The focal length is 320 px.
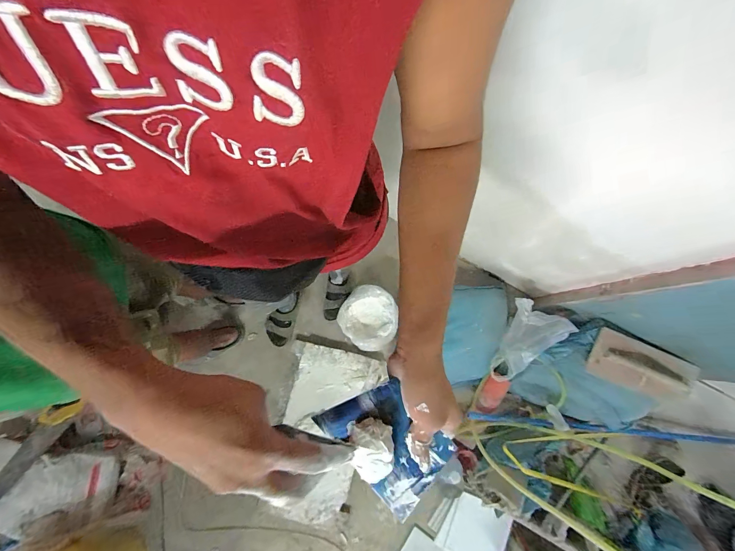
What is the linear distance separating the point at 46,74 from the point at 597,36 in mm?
516

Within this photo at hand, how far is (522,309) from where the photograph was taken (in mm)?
1106

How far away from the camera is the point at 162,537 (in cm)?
110.9

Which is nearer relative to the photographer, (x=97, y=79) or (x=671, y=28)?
(x=97, y=79)

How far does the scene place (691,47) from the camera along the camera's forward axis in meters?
0.267

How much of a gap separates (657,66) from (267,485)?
506 mm

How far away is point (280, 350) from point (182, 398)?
41.27 inches

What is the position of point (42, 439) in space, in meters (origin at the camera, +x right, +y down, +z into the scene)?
(-1.101, 0.557, 1.079)

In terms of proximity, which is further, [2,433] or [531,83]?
[2,433]

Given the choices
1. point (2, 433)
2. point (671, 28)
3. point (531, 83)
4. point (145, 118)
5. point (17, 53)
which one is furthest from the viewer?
point (2, 433)

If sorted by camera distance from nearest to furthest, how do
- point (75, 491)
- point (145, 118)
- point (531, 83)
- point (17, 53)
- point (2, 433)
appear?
point (17, 53) → point (145, 118) → point (531, 83) → point (75, 491) → point (2, 433)

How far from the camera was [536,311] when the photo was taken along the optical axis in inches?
45.01

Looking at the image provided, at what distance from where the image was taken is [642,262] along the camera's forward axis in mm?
802

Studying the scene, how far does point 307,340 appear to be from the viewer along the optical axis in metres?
1.242

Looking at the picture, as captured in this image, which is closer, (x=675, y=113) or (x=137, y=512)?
(x=675, y=113)

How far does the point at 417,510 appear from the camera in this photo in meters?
1.149

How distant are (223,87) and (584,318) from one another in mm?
1256

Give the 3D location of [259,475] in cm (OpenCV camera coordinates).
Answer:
(-7.7, 14.2, 22.5)

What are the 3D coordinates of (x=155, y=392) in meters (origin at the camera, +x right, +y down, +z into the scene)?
(-0.147, 0.081, 0.220)

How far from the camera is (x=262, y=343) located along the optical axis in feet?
4.081

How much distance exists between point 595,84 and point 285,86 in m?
0.430

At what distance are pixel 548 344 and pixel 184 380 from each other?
1.116m

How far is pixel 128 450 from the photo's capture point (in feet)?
3.621
